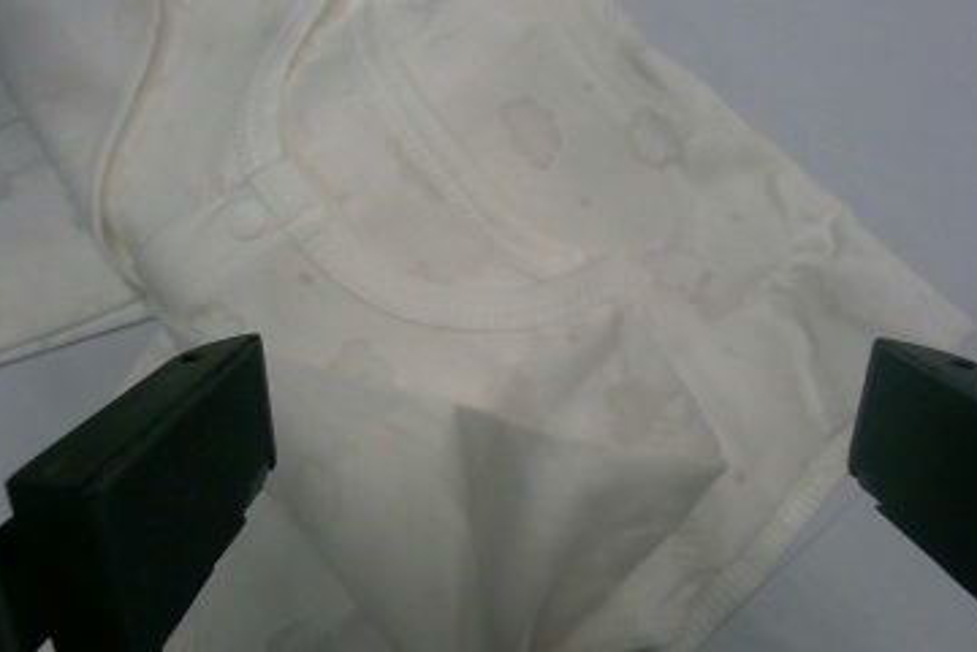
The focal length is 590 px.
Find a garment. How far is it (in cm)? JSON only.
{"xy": [565, 300], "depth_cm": 15.3}
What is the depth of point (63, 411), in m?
0.15
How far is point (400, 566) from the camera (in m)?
0.13
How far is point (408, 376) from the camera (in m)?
0.14
